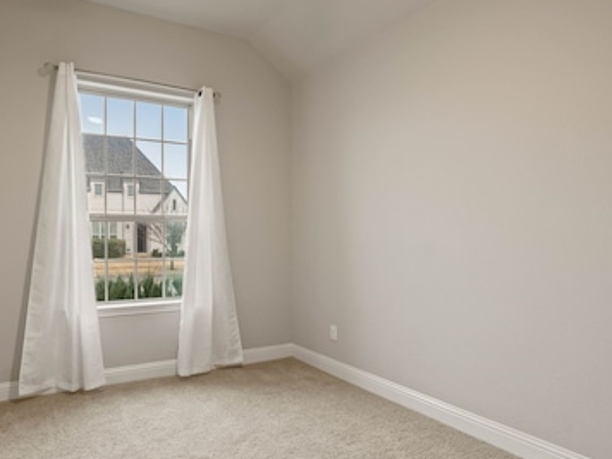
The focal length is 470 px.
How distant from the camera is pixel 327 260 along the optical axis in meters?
3.84

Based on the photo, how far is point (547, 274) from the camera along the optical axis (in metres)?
2.41

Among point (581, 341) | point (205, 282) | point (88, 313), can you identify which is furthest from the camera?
point (205, 282)

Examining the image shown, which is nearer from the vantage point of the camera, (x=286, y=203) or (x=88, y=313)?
(x=88, y=313)

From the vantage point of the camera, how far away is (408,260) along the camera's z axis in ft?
10.3

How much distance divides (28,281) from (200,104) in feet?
6.09

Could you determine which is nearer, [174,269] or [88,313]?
[88,313]

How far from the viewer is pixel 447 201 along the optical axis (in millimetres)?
2896

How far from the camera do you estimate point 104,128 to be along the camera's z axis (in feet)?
11.5

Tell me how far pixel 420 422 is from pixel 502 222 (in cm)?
127

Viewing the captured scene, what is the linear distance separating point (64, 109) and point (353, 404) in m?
2.81

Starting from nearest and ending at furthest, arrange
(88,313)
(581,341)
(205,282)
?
(581,341) < (88,313) < (205,282)

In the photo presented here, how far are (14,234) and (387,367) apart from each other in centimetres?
271

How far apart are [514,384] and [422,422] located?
616 mm

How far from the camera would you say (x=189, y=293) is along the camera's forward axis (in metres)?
3.63

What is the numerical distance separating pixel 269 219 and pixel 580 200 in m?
2.43

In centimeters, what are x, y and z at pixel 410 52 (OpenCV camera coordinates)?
(65, -114, 315)

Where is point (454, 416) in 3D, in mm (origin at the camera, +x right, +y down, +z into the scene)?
(849, 1098, 2787)

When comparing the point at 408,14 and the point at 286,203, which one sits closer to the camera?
the point at 408,14

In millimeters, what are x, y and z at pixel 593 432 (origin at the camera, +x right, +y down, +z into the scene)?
(1271, 913, 2203)

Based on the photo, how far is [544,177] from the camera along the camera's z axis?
2.43 meters

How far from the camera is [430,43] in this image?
3.02 meters

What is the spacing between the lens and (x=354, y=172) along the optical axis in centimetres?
358
